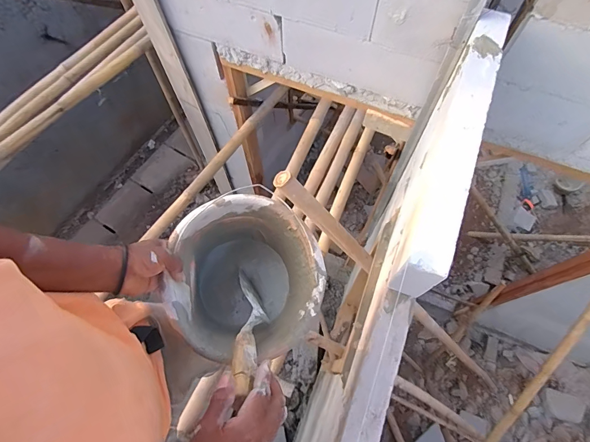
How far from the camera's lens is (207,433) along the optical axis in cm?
36.7

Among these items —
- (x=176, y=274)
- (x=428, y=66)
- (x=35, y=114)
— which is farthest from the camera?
(x=35, y=114)

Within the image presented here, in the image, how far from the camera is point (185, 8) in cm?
144.0

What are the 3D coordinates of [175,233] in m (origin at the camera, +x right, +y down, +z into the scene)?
(-0.186, 0.019, 0.543)

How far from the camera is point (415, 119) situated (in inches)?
54.79

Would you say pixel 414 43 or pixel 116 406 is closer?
pixel 116 406

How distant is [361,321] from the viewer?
104.8cm

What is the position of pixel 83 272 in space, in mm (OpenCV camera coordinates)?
(-262, 64, 434)

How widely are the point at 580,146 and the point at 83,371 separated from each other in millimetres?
1562

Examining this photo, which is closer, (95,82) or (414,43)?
(414,43)

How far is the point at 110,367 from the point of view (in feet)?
1.013

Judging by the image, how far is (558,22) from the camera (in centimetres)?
93.3

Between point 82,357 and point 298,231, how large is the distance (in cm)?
38.0

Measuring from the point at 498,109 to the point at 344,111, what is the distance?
0.678m

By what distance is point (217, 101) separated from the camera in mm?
1959

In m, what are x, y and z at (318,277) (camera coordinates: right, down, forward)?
(0.039, 0.092, 0.574)

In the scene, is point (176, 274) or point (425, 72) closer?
point (176, 274)

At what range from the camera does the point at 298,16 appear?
124.4 cm

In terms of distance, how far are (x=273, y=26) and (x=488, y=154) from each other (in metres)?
0.995

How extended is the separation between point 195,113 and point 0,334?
83.86 inches

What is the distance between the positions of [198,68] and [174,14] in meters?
0.302

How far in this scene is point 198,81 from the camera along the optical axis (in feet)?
6.171

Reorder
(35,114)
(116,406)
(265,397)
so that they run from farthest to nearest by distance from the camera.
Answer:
(35,114)
(265,397)
(116,406)
